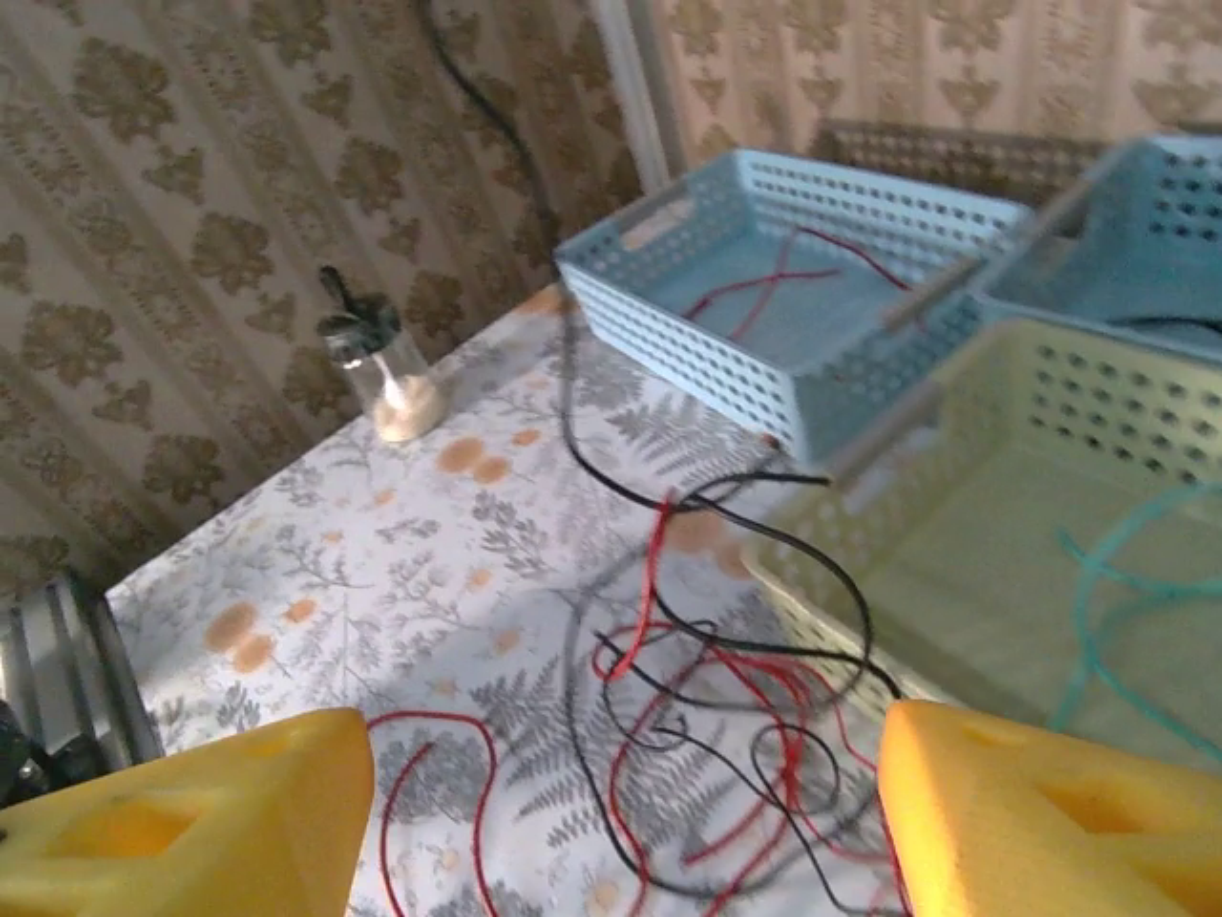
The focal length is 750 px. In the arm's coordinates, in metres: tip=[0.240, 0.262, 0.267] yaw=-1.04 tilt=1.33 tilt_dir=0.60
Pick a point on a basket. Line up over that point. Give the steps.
Basket: at (842, 342)
Spot straight below the gripper: below the image
Offset right in the image ≈ 0.087 m
Offset up in the image ≈ 0.310 m
Image right, in the arm's axes = (cos(yaw), sin(yaw)) = (cos(-1.04), sin(-1.04)) = (0.506, -0.862)
Image up, in the arm's axes = (-sin(yaw), cos(yaw)) = (0.862, 0.506)
Move = offset right · image right + offset up · image up = 0.087 · (0.506, -0.862) + 0.310 · (0.862, 0.506) = (0.311, 0.082) m
New position = tip + move = (0.240, 0.262) + (0.311, 0.082) = (0.551, 0.344) m
Length of the move = √(0.311² + 0.082²) = 0.322 m
Already lined up (within 0.02 m)? 0.322 ≥ 0.02, so no
